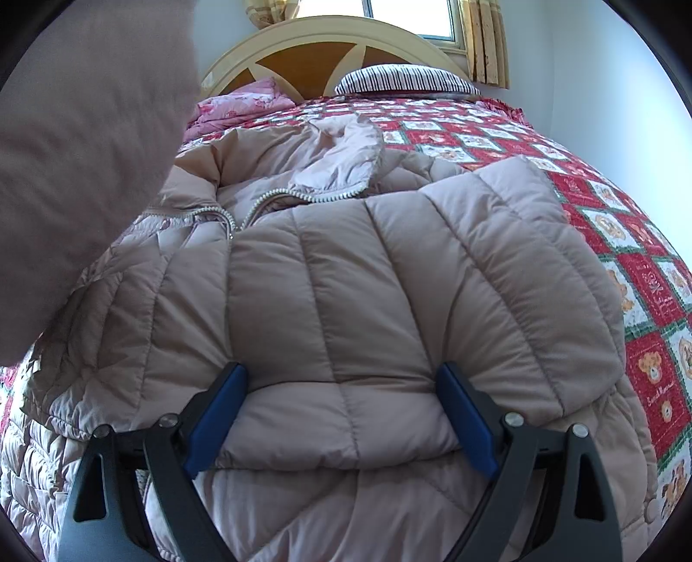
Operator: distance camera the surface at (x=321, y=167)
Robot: 7.1 in
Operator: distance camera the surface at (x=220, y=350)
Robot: 3.9 in
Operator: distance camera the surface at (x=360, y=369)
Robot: 3.6 in
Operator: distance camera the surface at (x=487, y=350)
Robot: 3.5 in
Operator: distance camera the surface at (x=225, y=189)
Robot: 9.2 in
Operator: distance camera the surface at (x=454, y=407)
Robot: 3.1 in
